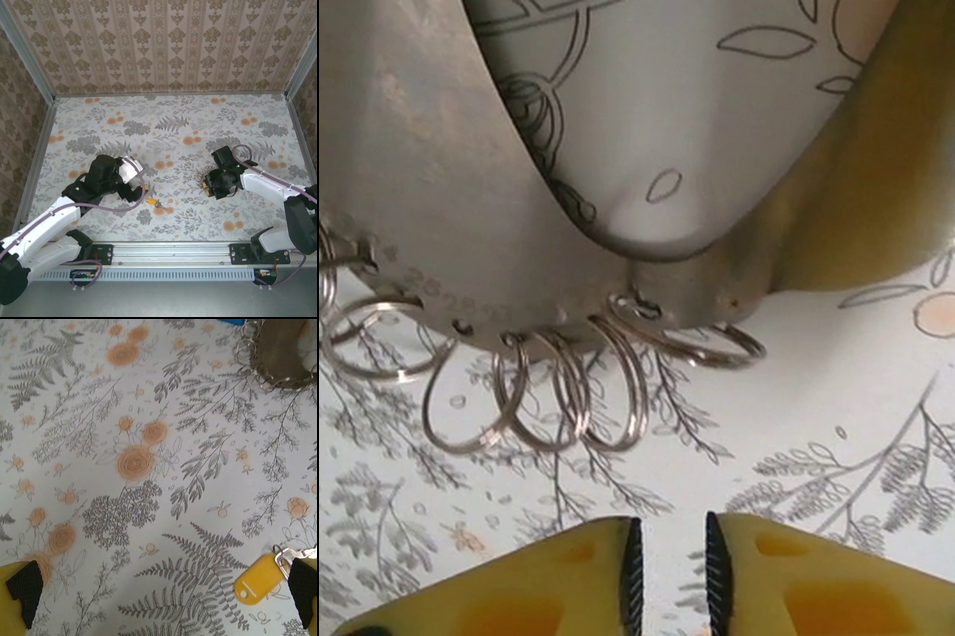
> Not the pixel distance, the real one: how far is the surface at (371, 206) from the surface at (332, 229)?
Straight-line distance, the surface at (371, 206) to the surface at (332, 229): 0.4 inches.
> distance from camera to the surface at (683, 445)?
In camera coordinates, the surface at (683, 445) has a depth of 5.2 inches.
> Quick one: depth of the surface at (337, 413)?
From the lens, the surface at (337, 413) is about 6.6 inches away.
> the depth at the surface at (555, 298)?
Along the camera's viewing axis, the surface at (555, 298) is 4.4 inches out.
> Camera distance of the surface at (332, 229)?
As far as I can tell, the surface at (332, 229) is 4.7 inches from the camera.
> How far off is the surface at (888, 161) from whoever took this picture?
As far as I can tell, the surface at (888, 161) is 3.1 inches from the camera.
> Need to know the nearer one: the surface at (883, 159) or the surface at (371, 206).
Depth-wise, of the surface at (883, 159) and the surface at (371, 206), the nearer is the surface at (883, 159).
